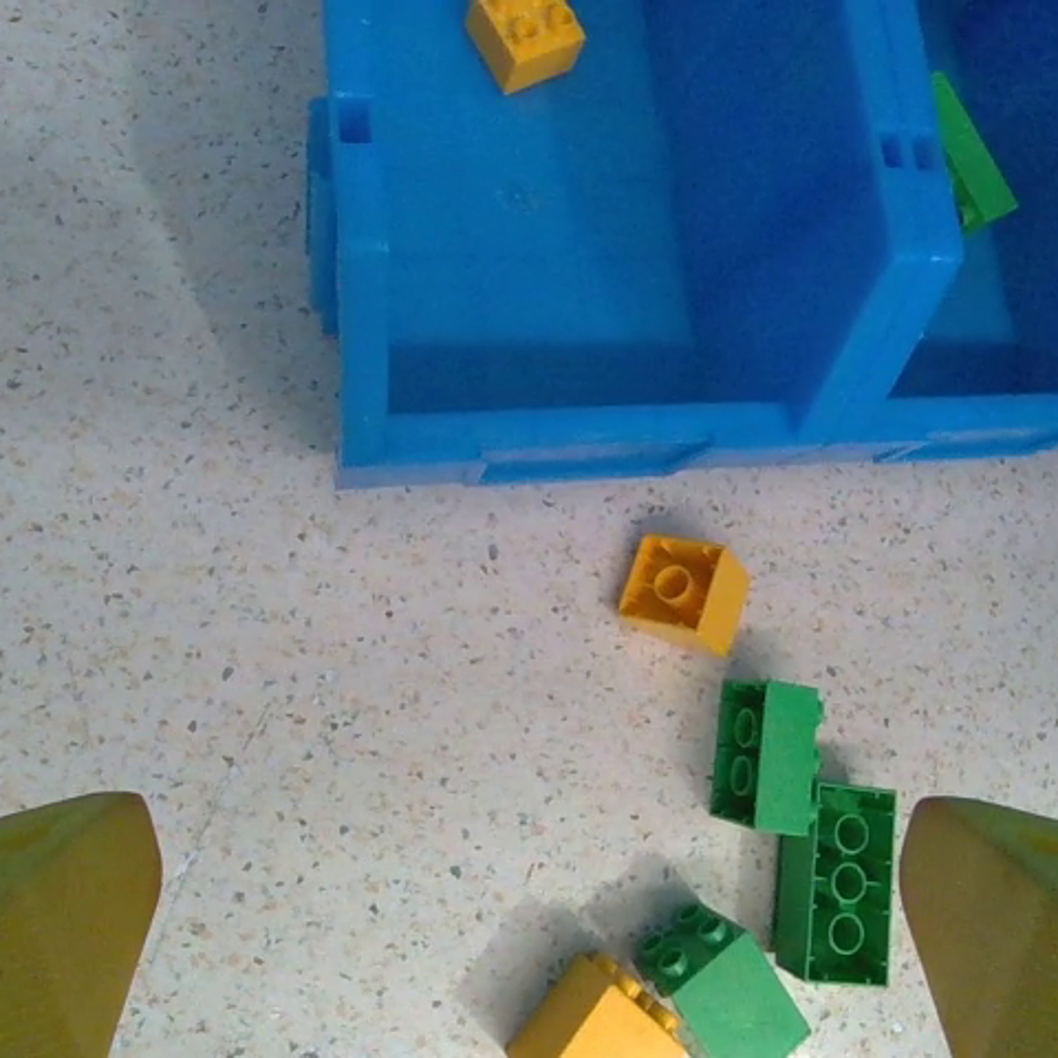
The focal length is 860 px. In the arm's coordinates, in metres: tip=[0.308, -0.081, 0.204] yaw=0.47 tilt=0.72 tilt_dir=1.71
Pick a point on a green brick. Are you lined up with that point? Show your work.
Green brick: pixel (702, 959)
Where the gripper would land if lowered vertically: (362, 752)
Offset right in the picture ≈ 0.103 m
Offset up in the picture ≈ -0.061 m
Picture right, in the arm's axes = (cos(yaw), sin(yaw)) = (cos(0.47), sin(0.47)) = (0.892, 0.453)
Picture up, in the arm's axes = (-sin(yaw), cos(yaw)) = (-0.453, 0.892)
Move = offset right · picture right + offset up · picture up = 0.103 · (0.892, 0.453) + (-0.061) · (-0.453, 0.892) = (0.120, -0.008) m
Goal = tip + move = (0.308, -0.081) + (0.120, -0.008) = (0.428, -0.089) m
Length of the move = √(0.120² + (-0.008)²) = 0.120 m
Lined up (within 0.02 m)? 0.120 ≥ 0.02, so no
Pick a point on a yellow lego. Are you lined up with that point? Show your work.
Yellow lego: pixel (530, 42)
Where the gripper would land if lowered vertically: (362, 752)
Offset right in the picture ≈ 0.046 m
Offset up in the picture ≈ 0.250 m
Picture right, in the arm's axes = (cos(yaw), sin(yaw)) = (cos(0.47), sin(0.47)) = (0.892, 0.453)
Picture up, in the arm's axes = (-sin(yaw), cos(yaw)) = (-0.453, 0.892)
Move = offset right · picture right + offset up · picture up = 0.046 · (0.892, 0.453) + 0.250 · (-0.453, 0.892) = (-0.072, 0.244) m
Goal = tip + move = (0.308, -0.081) + (-0.072, 0.244) = (0.236, 0.163) m
Length of the move = √((-0.072)² + 0.244²) = 0.254 m
Lined up (within 0.02 m)? 0.254 ≥ 0.02, so no
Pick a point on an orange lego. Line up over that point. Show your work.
Orange lego: pixel (686, 589)
Where the gripper would land if lowered vertically: (362, 752)
Offset right in the picture ≈ 0.107 m
Offset up in the picture ≈ 0.054 m
Picture right, in the arm's axes = (cos(yaw), sin(yaw)) = (cos(0.47), sin(0.47)) = (0.892, 0.453)
Picture up, in the arm's axes = (-sin(yaw), cos(yaw)) = (-0.453, 0.892)
Move = offset right · picture right + offset up · picture up = 0.107 · (0.892, 0.453) + 0.054 · (-0.453, 0.892) = (0.071, 0.097) m
Goal = tip + move = (0.308, -0.081) + (0.071, 0.097) = (0.379, 0.016) m
Length of the move = √(0.071² + 0.097²) = 0.120 m
Lined up already (within 0.02 m)? 0.120 ≥ 0.02, so no
